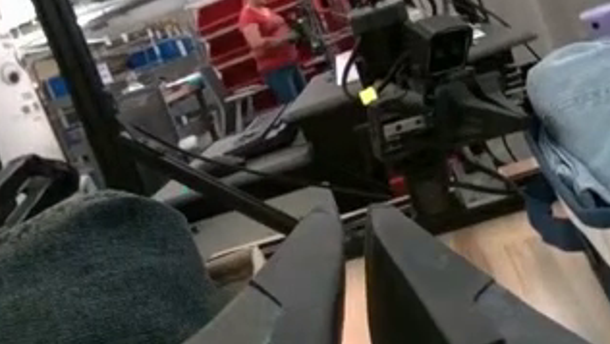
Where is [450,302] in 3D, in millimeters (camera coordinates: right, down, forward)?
(16, 15, 72)

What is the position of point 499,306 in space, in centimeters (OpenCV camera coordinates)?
(2.1, 1.5, 7.0)

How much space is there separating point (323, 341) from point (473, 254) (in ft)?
1.927

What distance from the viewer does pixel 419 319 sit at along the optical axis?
0.256ft

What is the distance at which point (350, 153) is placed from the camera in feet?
3.712

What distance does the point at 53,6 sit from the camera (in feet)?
2.429

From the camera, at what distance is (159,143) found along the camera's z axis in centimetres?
79.0

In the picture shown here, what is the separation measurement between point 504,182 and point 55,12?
22.46 inches

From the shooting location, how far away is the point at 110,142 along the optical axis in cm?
77.1

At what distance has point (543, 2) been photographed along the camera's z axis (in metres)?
2.111

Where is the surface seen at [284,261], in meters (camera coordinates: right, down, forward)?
(-0.003, 0.012, 0.083)

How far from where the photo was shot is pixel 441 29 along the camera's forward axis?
0.565 meters

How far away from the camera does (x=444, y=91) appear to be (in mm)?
570

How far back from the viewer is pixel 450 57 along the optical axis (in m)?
0.574

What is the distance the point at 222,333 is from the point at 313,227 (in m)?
0.031
